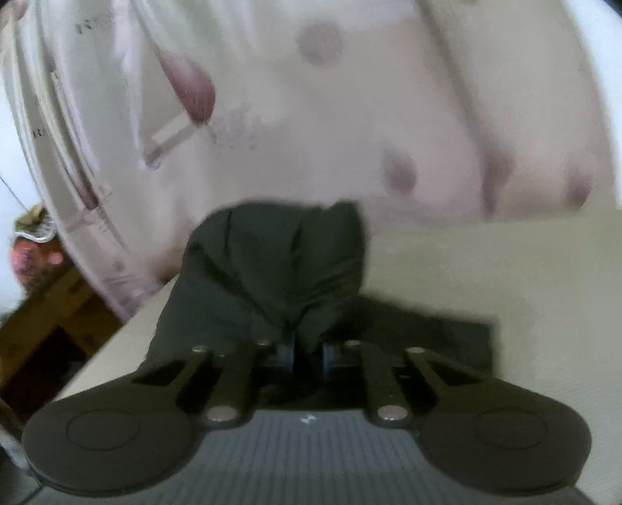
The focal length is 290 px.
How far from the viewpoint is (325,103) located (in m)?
0.39

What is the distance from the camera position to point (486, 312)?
0.841 feet

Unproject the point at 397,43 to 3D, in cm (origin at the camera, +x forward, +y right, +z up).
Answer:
(30.0, 12.2, 28.2)

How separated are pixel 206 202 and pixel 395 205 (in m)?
0.41

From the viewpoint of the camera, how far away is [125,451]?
3.8cm

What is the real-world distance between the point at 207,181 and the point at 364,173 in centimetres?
33.7

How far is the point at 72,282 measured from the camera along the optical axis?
84.9cm

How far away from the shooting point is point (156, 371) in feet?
0.22

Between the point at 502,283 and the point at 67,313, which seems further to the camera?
the point at 67,313

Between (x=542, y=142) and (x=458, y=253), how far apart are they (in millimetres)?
204

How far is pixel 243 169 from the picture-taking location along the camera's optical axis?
1.545ft

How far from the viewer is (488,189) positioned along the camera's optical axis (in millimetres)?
360

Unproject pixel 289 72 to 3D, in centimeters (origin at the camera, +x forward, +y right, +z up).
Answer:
(37.6, -2.5, 27.2)

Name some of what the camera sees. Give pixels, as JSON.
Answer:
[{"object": "jacket", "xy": [272, 272]}]

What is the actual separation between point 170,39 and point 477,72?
0.46m

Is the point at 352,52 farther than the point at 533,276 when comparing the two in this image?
Yes

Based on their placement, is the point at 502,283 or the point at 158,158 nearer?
the point at 502,283

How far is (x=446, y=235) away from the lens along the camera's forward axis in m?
0.40
